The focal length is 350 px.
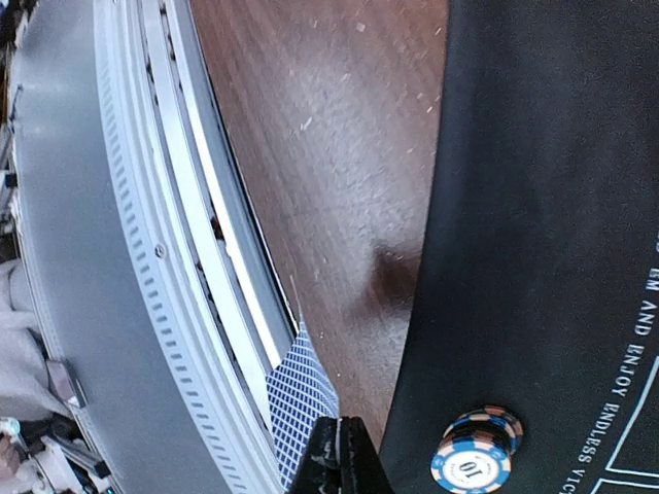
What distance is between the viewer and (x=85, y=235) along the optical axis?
31.0 centimetres

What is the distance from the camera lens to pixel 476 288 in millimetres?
150

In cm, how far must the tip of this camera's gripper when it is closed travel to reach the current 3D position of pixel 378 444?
12.1

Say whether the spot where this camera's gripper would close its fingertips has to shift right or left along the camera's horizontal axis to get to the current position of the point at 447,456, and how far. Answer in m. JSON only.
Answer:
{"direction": "right", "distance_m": 0.053}

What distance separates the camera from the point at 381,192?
169mm

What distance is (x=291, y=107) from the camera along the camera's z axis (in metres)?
0.184

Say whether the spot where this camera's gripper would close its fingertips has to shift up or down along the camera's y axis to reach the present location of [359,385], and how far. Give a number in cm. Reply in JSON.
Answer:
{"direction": "down", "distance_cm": 2.6}

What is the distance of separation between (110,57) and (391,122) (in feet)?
0.963

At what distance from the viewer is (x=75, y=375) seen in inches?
15.89

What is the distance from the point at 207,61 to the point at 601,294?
0.883ft

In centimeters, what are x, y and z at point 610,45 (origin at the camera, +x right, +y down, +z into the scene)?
(12.3, -8.9, 10.4)

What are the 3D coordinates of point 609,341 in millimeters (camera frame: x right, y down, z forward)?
(128, 45, 124)

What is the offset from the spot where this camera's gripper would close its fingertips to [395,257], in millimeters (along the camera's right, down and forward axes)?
(28, -48, 78)

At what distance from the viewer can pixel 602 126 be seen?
0.114 meters

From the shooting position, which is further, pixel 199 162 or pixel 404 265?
pixel 199 162

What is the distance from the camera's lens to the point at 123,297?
0.938 feet

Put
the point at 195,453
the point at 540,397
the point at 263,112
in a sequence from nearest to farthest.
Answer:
the point at 540,397 < the point at 263,112 < the point at 195,453

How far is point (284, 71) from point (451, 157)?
10.7 centimetres

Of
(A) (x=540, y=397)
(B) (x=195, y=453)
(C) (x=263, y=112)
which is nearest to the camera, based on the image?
(A) (x=540, y=397)

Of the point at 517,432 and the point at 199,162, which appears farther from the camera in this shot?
the point at 199,162

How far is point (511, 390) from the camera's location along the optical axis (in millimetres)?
148

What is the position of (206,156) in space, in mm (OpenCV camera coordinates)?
(-85, -58, 217)

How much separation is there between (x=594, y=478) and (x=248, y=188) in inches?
10.54

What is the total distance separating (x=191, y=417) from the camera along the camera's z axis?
0.266 metres

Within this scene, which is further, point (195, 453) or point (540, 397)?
point (195, 453)

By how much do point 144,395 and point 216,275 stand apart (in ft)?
0.630

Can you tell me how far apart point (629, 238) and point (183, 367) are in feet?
1.009
